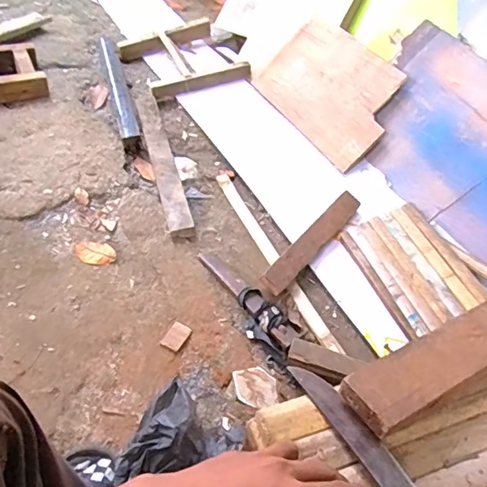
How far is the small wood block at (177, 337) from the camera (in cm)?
94.8
